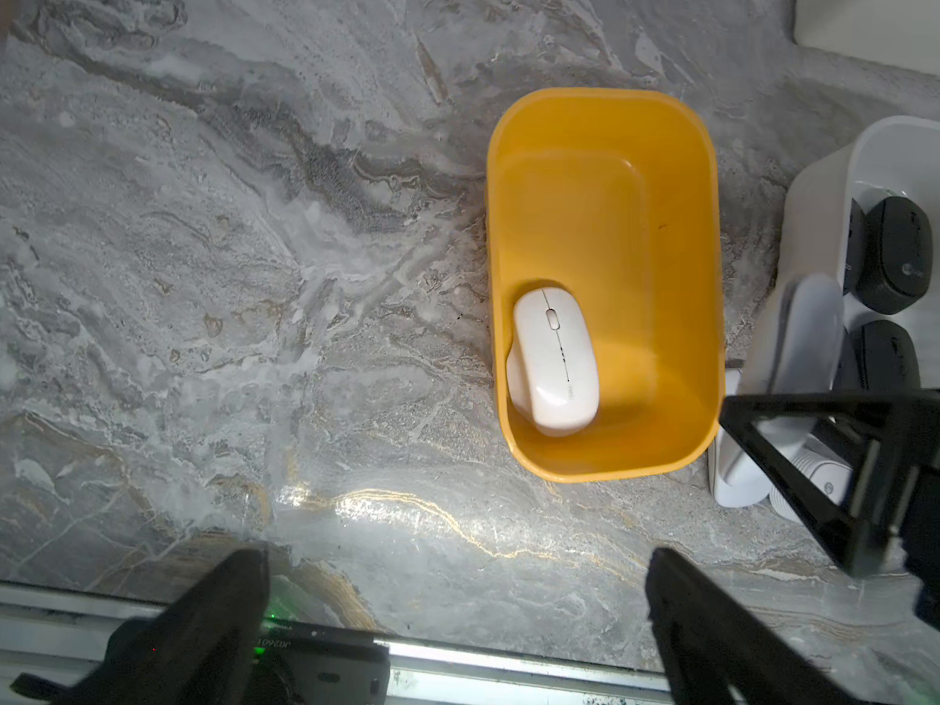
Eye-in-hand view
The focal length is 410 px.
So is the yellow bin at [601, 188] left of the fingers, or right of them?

Going by the photo, right.

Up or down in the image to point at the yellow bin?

Up.

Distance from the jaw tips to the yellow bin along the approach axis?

The yellow bin is 29.9 cm ahead.

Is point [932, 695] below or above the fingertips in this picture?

Point [932, 695] appears below the fingertips in the picture.

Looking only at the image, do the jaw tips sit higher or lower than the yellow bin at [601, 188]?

The jaw tips are lower in the image.

